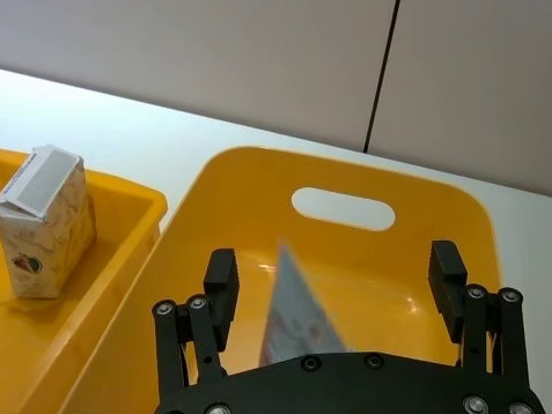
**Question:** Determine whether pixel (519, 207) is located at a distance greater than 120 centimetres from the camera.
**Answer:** No

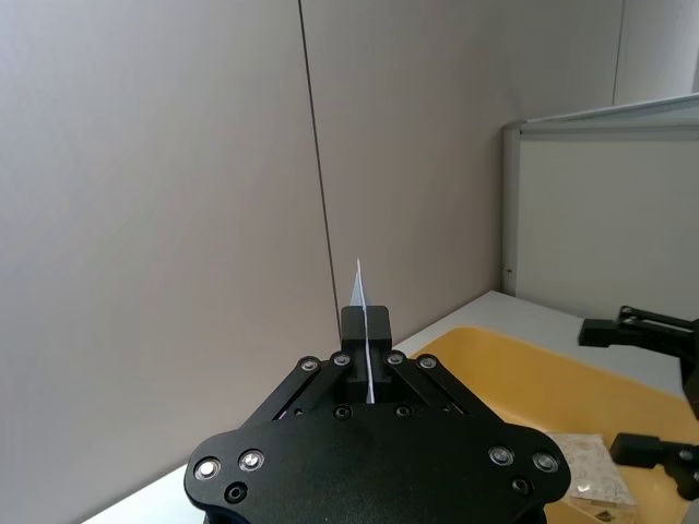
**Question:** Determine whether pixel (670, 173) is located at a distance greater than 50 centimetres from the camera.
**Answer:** Yes

